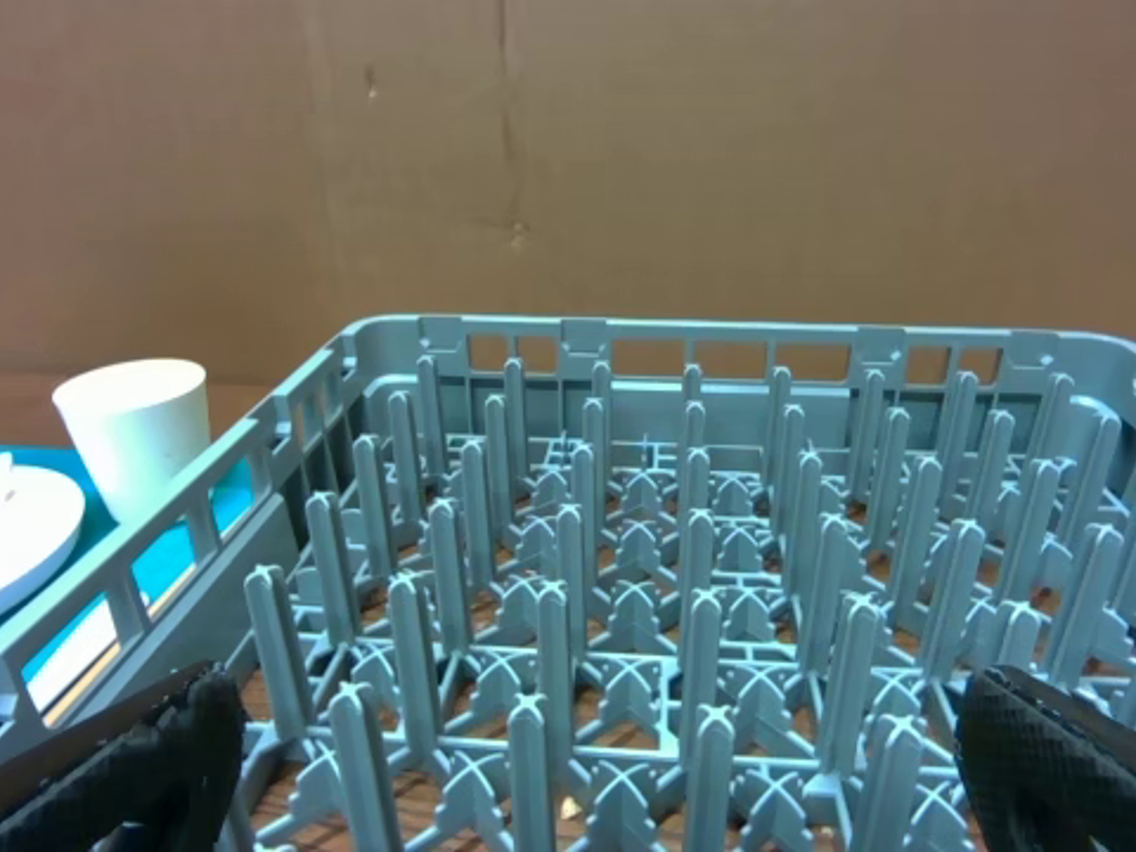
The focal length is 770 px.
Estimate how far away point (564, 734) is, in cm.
28.9
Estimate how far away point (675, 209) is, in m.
0.57
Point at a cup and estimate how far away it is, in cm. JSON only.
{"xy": [128, 405], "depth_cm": 41.3}
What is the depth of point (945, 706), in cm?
32.2
